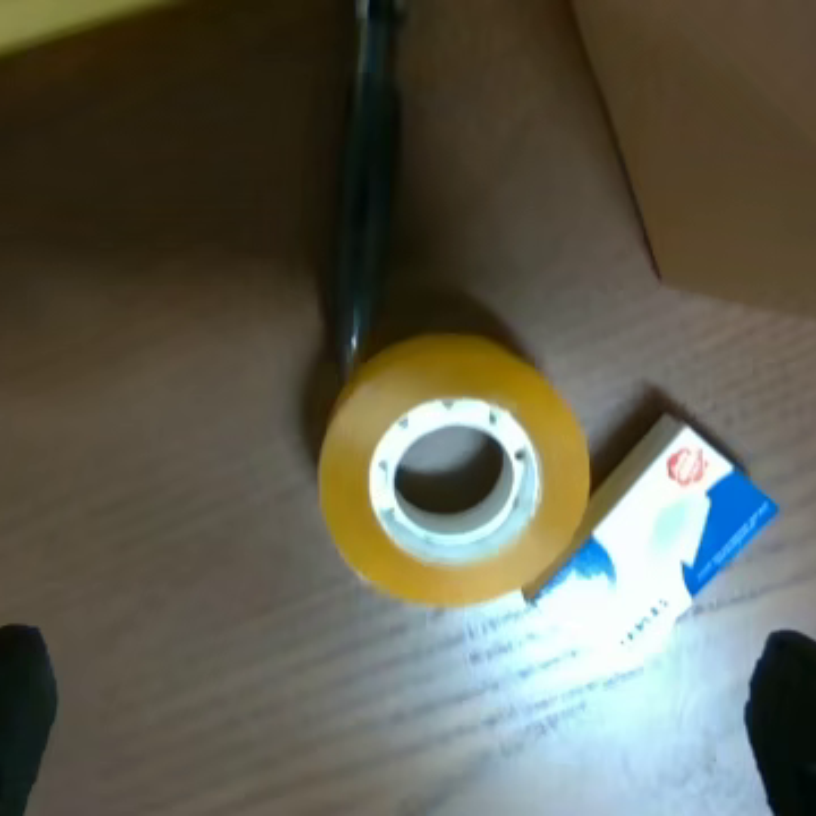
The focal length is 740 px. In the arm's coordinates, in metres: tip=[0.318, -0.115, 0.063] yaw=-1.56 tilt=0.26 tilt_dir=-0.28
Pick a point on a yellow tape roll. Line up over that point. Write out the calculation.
Yellow tape roll: pixel (443, 558)
Spot straight below the gripper: (370, 516)
Offset right in the picture: about 0.015 m
Offset up in the picture: about -0.009 m
Picture right, in the arm's axes = (cos(yaw), sin(yaw)) = (cos(-1.56), sin(-1.56)) = (0.011, -1.000)
Picture up, in the arm's axes = (-sin(yaw), cos(yaw)) = (1.000, 0.011)
Move = offset right * picture right + offset up * picture up = 0.015 * (0.011, -1.000) + (-0.009) * (1.000, 0.011) = (-0.009, -0.015) m
Target = tip + move = (0.318, -0.115) + (-0.009, -0.015) = (0.309, -0.130) m
Length of the move = sqrt((-0.009)^2 + (-0.015)^2) = 0.017 m
Lined up before the move (within 0.02 m)? 0.017 < 0.02, so yes
